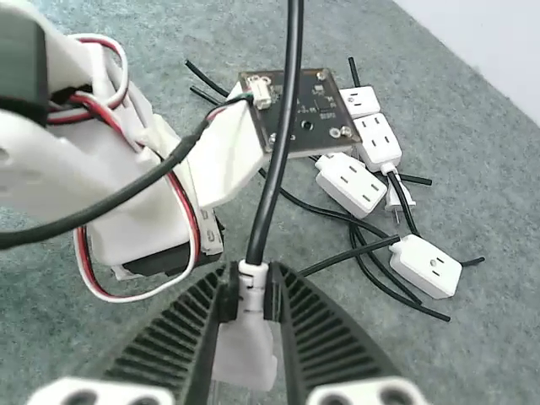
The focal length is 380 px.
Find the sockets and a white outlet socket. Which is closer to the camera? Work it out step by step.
Sockets: at (350, 180), depth ≈ 28.8 cm
White outlet socket: at (245, 338), depth ≈ 12.9 cm
Depths: 12.9 < 28.8
Closer: white outlet socket
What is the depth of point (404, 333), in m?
0.280
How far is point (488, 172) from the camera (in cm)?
36.5
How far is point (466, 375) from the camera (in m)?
0.277
